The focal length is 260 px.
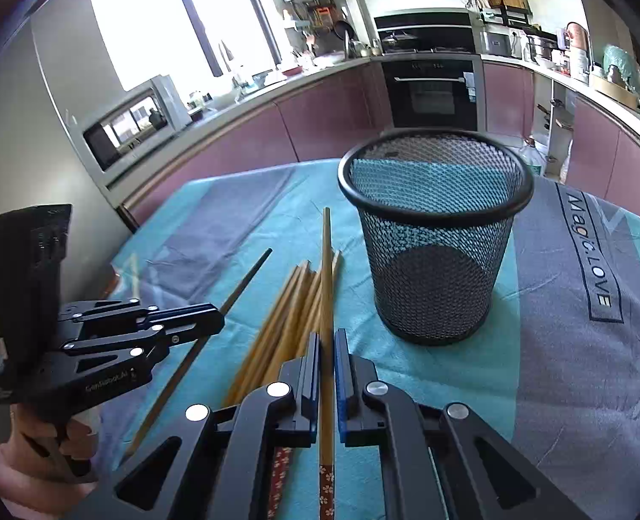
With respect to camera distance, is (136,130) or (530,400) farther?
(136,130)

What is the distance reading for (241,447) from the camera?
0.050m

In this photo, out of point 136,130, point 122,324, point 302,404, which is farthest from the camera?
point 136,130

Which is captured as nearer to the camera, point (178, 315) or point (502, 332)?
point (502, 332)

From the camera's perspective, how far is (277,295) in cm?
20.0

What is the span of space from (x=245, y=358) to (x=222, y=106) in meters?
1.116

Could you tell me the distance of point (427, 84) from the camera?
5.257 ft

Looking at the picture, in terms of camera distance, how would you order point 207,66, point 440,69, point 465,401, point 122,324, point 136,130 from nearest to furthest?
1. point 465,401
2. point 122,324
3. point 136,130
4. point 207,66
5. point 440,69

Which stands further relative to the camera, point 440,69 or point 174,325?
point 440,69

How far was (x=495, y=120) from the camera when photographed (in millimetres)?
1526

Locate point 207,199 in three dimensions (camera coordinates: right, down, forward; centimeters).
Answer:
(-17.6, -9.7, 37.6)

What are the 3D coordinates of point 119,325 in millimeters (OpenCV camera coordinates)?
(-140, 43, 138)

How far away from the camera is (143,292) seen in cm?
26.5

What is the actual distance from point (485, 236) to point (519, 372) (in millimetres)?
92

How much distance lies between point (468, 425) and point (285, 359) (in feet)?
0.404

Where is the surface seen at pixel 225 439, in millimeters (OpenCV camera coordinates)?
(-28, 52, 59)

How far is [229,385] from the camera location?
6.10 inches

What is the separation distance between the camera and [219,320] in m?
0.165

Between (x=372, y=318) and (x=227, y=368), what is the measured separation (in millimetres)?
107

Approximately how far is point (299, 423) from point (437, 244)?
75 millimetres

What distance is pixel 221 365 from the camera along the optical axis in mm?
168

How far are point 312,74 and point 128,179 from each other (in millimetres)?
1035

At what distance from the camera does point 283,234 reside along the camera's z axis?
0.833 feet
